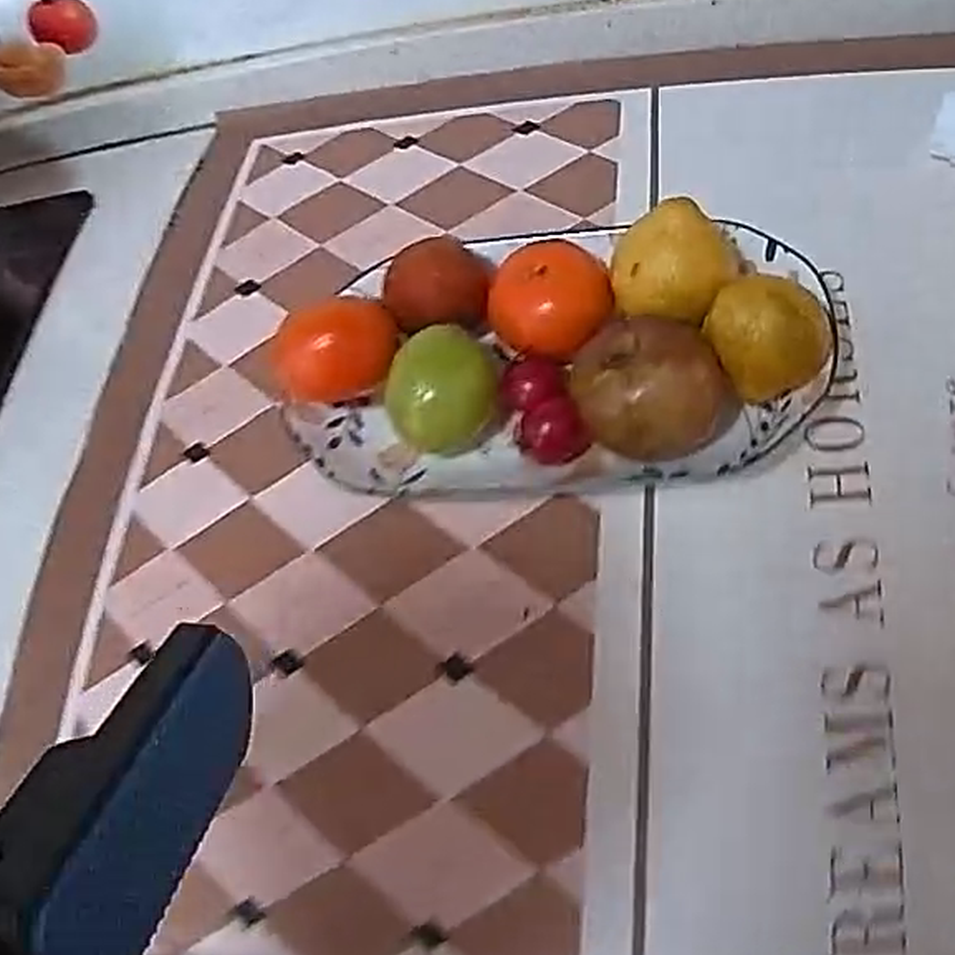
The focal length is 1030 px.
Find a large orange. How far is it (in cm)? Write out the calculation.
Location: (553, 295)
Opposite edges: (503, 343), (591, 255)
Size in the image = √((591 - 503)² + (343 - 255)²) = 124 px
True size ≈ 6.0 cm
Depth = focal length × true size / size in the image = 1030 × 6.0 / 124 = 49.8 cm
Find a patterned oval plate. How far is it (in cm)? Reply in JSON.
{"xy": [351, 444], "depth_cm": 49.3}
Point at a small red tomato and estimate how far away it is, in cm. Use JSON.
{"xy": [553, 436], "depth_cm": 45.9}
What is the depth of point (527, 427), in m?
0.46
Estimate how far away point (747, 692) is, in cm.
40.2
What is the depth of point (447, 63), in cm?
67.7
